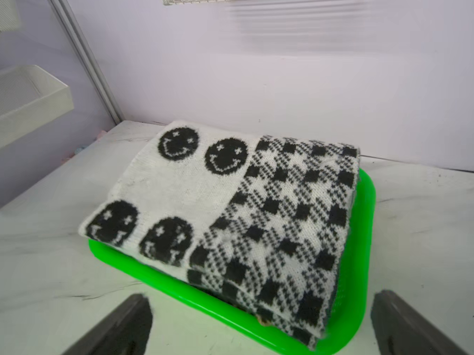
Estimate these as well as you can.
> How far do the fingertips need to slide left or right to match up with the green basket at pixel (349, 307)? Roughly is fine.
Right: 9 centimeters
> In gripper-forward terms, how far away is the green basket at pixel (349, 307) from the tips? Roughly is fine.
About 10 centimeters
